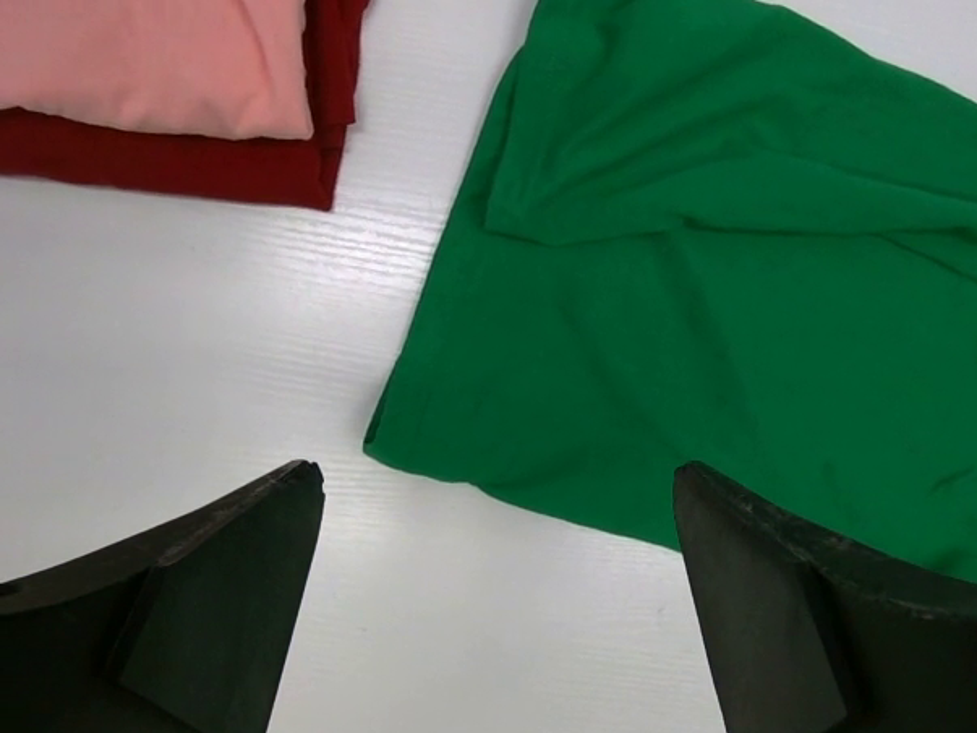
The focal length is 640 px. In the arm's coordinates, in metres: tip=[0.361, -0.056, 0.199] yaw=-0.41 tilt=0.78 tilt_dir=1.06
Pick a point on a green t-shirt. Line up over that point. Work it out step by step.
Green t-shirt: pixel (739, 247)
Where the gripper would land: (476, 388)
Gap right in the picture ≈ 0.137 m
Gap up in the picture ≈ 0.073 m
Picture right, in the arm's axes = (cos(yaw), sin(yaw)) = (cos(-0.41), sin(-0.41)) = (0.917, -0.399)
Picture up, in the arm's axes = (-sin(yaw), cos(yaw)) = (0.399, 0.917)
Move = gap right × picture right + gap up × picture up = 0.137 × (0.917, -0.399) + 0.073 × (0.399, 0.917) = (0.155, 0.012) m
Goal = tip + move = (0.361, -0.056) + (0.155, 0.012) = (0.516, -0.044) m
Length of the move = √(0.155² + 0.012²) = 0.155 m
Lined up already (within 0.02 m)? 0.155 ≥ 0.02, so no
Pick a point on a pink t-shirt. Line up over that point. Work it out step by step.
Pink t-shirt: pixel (214, 68)
Where the gripper would land: (476, 388)
Gap right in the picture ≈ -0.107 m
Gap up in the picture ≈ 0.139 m
Picture right, in the arm's axes = (cos(yaw), sin(yaw)) = (cos(-0.41), sin(-0.41)) = (0.917, -0.399)
Picture up, in the arm's axes = (-sin(yaw), cos(yaw)) = (0.399, 0.917)
Move = gap right × picture right + gap up × picture up = -0.107 × (0.917, -0.399) + 0.139 × (0.399, 0.917) = (-0.043, 0.170) m
Goal = tip + move = (0.361, -0.056) + (-0.043, 0.170) = (0.318, 0.114) m
Length of the move = √((-0.043)² + 0.170²) = 0.175 m
Lined up already (within 0.02 m)? 0.175 ≥ 0.02, so no
